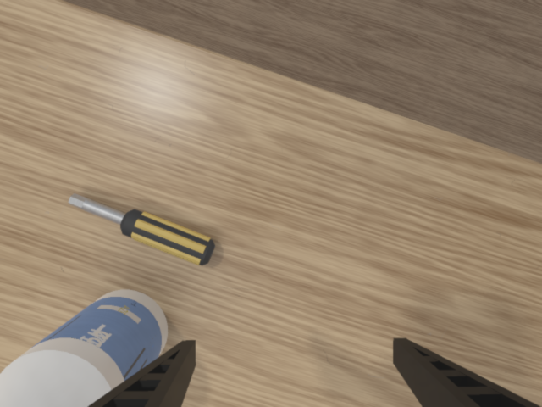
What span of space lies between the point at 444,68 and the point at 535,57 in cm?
25.3

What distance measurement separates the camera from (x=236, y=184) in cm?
24.6

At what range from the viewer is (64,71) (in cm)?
23.9

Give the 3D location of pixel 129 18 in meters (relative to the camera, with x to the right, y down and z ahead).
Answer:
(-0.382, -0.498, 0.944)

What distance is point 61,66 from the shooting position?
0.783 feet

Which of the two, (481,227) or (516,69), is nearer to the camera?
(481,227)

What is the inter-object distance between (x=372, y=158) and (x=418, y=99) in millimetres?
839

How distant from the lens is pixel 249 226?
9.80 inches

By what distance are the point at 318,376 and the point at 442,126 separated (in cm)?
91.0

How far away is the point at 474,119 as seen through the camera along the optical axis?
3.201ft

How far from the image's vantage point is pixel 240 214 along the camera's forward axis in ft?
0.81

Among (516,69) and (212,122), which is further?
(516,69)

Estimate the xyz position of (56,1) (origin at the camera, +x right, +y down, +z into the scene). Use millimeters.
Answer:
(-144, -135, 235)

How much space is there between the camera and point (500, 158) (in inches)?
9.72

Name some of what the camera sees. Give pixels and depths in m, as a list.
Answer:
- screwdriver (153, 231): 0.228 m
- bottle (87, 354): 0.169 m

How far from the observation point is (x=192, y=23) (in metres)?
0.95

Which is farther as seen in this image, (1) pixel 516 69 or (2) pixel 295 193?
(1) pixel 516 69

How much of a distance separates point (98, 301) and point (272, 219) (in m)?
0.13
